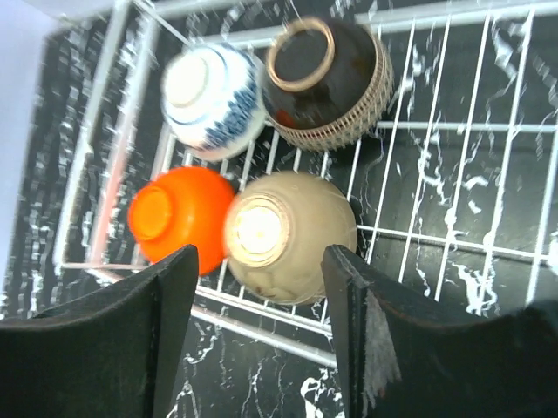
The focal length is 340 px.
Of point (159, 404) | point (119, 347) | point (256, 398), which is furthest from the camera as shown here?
point (256, 398)

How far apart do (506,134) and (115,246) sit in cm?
46.2

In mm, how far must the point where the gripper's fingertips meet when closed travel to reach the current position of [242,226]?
99

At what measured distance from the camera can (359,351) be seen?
0.293 feet

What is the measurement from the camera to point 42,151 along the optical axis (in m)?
0.586

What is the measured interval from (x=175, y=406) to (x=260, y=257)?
0.257m

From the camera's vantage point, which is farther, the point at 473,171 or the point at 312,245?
the point at 473,171

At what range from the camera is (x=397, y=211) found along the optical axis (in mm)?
302

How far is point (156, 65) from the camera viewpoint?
481mm

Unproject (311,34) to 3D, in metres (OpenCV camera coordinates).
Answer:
(0.023, -0.127, 0.244)

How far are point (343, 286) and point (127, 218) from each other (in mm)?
420

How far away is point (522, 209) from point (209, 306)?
12.15 inches

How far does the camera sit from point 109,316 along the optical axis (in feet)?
0.231

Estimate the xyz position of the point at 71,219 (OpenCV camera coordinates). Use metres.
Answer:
(-0.318, 0.012, 0.519)

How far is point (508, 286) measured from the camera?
0.257 metres

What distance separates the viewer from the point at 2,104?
0.594m

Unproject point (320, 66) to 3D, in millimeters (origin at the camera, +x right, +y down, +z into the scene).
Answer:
(28, -101, 238)

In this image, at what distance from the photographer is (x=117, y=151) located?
0.329 meters

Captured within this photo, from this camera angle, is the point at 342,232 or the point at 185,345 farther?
the point at 185,345

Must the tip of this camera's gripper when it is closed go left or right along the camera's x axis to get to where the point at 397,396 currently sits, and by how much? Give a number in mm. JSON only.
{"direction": "right", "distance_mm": 32}

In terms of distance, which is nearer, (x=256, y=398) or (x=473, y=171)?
(x=473, y=171)

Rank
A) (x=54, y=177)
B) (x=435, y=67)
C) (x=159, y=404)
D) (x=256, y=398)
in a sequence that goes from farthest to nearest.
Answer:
1. (x=54, y=177)
2. (x=256, y=398)
3. (x=435, y=67)
4. (x=159, y=404)

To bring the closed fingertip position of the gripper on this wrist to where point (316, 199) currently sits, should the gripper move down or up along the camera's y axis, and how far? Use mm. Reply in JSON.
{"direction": "up", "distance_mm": 26}

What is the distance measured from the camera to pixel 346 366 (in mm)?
104

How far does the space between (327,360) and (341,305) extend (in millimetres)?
228

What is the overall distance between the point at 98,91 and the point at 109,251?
26.0cm

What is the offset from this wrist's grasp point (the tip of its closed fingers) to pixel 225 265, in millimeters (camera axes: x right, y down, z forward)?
(-51, 41, 225)
